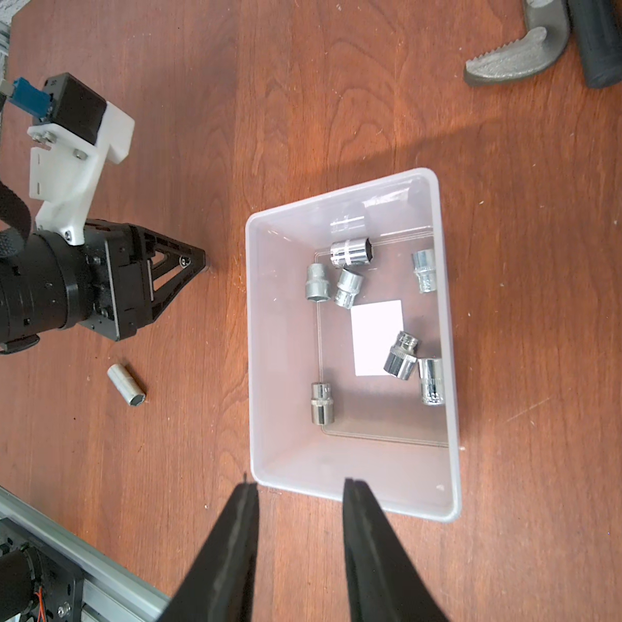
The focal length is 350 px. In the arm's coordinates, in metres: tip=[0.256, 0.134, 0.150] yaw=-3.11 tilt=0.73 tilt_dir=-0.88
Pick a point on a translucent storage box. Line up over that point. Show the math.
Translucent storage box: pixel (387, 443)
Going straight down, the gripper lands at: (415, 411)
Offset right in the image ≈ -0.018 m
Offset up in the image ≈ -0.020 m
Image right, in the arm's axes = (cos(yaw), sin(yaw)) = (cos(-3.11), sin(-3.11)) = (-1.000, -0.032)
Image up, in the arm's axes = (-sin(yaw), cos(yaw)) = (0.032, -1.000)
Move = offset right · image right + offset up · image up = -0.018 · (-1.000, -0.032) + (-0.020) · (0.032, -1.000) = (0.017, 0.021) m
New position = tip + move = (0.256, 0.134) + (0.017, 0.021) = (0.273, 0.155) m
Length of the move = √(0.017² + 0.021²) = 0.027 m
Already lined up (within 0.02 m)? 0.027 ≥ 0.02, so no
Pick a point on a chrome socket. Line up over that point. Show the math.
Chrome socket: pixel (400, 361)
Going straight down, the gripper lands at: (415, 411)
Offset right in the image ≈ -0.005 m
Offset up in the image ≈ 0.030 m
Image right, in the arm's axes = (cos(yaw), sin(yaw)) = (cos(-3.11), sin(-3.11)) = (-1.000, -0.032)
Image up, in the arm's axes = (-sin(yaw), cos(yaw)) = (0.032, -1.000)
Move = offset right · image right + offset up · image up = -0.005 · (-1.000, -0.032) + 0.030 · (0.032, -1.000) = (0.006, -0.030) m
New position = tip + move = (0.256, 0.134) + (0.006, -0.030) = (0.262, 0.104) m
Length of the move = √(0.006² + (-0.030)²) = 0.031 m
Already lined up (within 0.02 m)? 0.031 ≥ 0.02, so no
